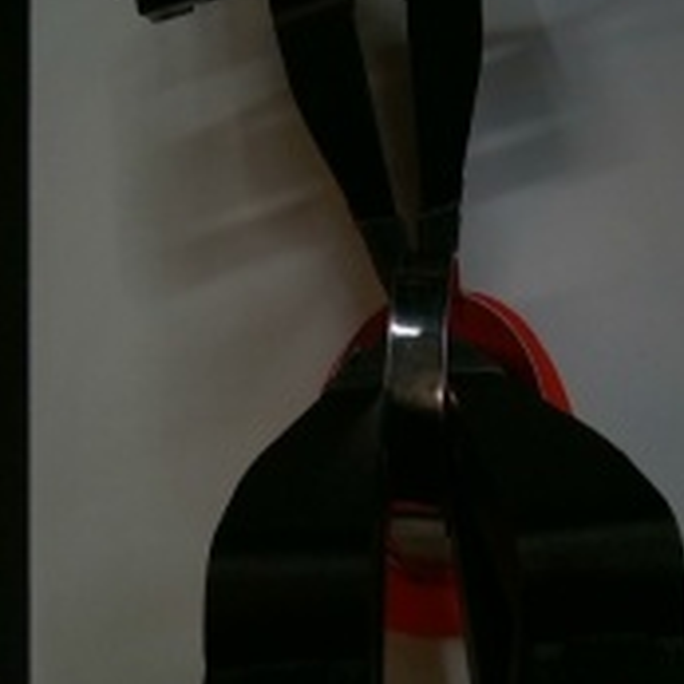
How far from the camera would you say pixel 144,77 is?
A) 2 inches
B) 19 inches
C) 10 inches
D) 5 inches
C
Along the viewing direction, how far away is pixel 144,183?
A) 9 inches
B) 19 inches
A
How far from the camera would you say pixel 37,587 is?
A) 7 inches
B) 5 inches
A
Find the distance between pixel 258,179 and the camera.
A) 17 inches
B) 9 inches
B
